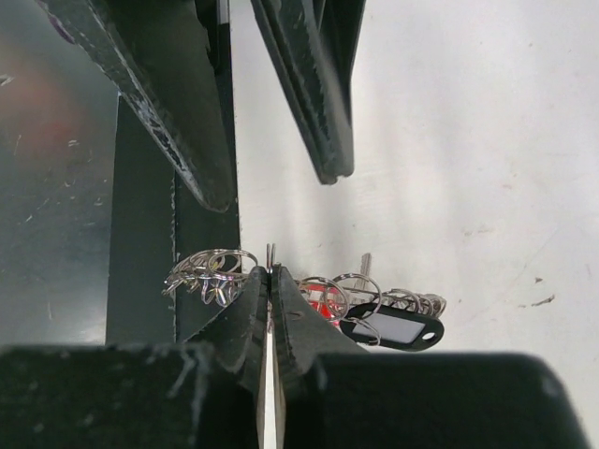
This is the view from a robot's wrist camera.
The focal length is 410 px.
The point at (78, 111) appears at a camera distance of 41.8 cm.
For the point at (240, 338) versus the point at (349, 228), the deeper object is the point at (349, 228).
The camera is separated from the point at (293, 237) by 34.7 cm.
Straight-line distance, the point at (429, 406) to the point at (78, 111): 47.9 cm.
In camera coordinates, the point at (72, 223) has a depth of 38.1 cm.
